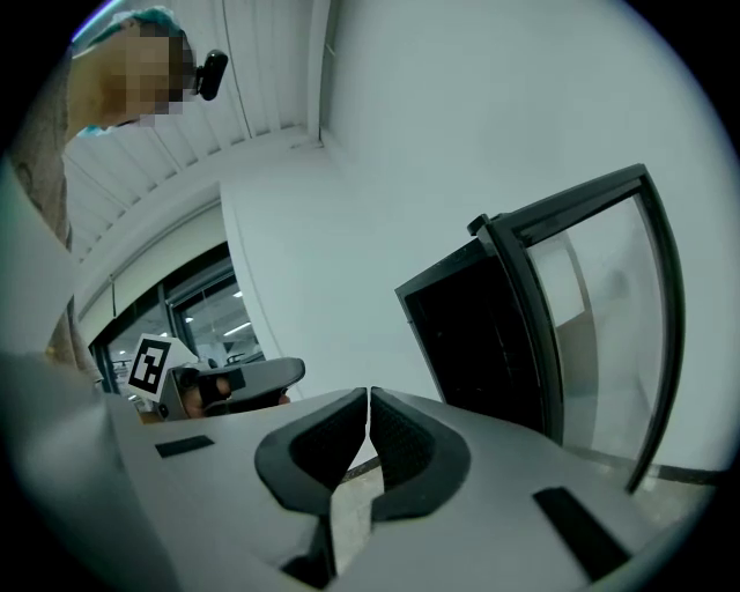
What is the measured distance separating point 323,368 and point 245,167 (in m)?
1.81

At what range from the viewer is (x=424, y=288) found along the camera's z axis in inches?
15.99

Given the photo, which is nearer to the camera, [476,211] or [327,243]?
[476,211]

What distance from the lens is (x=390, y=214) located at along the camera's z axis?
3.339 ft

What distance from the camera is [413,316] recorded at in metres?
0.50

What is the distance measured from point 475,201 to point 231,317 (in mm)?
1793

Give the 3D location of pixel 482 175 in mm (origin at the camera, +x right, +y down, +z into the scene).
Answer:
(375, -415, 452)

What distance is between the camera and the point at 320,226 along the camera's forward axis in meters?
1.18

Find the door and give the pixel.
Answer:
[600, 311]

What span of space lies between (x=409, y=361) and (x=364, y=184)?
1.28 m

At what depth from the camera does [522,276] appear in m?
0.15

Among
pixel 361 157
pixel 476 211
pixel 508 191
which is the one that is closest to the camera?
pixel 508 191

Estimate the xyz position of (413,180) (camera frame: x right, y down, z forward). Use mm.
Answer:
(211, -579, 748)

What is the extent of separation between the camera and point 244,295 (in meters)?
0.99

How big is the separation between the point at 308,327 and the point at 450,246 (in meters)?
0.90

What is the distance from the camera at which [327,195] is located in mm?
1238

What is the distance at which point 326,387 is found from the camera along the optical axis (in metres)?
0.99
